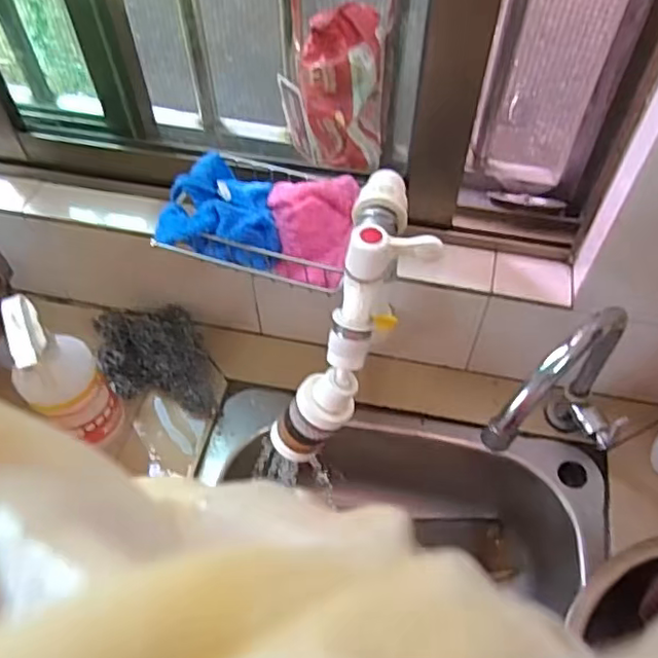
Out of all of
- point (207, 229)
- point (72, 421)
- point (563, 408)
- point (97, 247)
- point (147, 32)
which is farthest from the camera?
point (147, 32)

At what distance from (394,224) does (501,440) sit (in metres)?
0.183

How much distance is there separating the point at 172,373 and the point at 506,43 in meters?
0.478

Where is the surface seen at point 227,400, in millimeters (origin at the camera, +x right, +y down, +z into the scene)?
(-114, 81, 702)

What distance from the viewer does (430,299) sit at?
636 mm

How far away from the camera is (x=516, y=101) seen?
4.081ft

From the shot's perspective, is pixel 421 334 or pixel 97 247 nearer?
pixel 421 334

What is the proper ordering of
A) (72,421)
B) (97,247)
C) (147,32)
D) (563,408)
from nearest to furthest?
(72,421) → (563,408) → (97,247) → (147,32)

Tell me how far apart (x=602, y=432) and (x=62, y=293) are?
647 mm

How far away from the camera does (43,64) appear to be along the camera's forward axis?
0.738 metres

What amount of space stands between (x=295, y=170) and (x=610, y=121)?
0.290 metres

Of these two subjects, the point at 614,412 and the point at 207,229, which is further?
the point at 614,412

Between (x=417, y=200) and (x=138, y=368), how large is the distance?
0.354m

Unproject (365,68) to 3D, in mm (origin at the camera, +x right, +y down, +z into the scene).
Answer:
(34, -240, 577)

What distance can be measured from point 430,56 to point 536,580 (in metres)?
0.567

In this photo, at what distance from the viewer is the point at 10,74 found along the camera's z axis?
727 mm

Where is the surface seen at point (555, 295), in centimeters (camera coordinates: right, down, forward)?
(22.3, -3.3, 60.2)

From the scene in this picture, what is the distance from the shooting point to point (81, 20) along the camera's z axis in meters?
0.564

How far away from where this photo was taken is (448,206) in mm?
614

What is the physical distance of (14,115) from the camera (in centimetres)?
65.1

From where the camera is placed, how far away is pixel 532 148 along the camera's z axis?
1274mm

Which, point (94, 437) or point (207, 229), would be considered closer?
point (207, 229)

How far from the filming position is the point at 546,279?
0.613 meters
